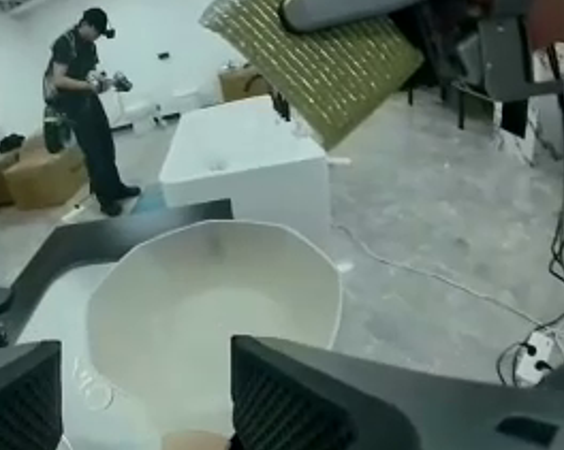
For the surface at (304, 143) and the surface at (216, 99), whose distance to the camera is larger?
the surface at (216, 99)
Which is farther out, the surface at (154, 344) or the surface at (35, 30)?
the surface at (35, 30)
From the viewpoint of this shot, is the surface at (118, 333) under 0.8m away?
yes
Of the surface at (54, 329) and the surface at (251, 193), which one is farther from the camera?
the surface at (251, 193)
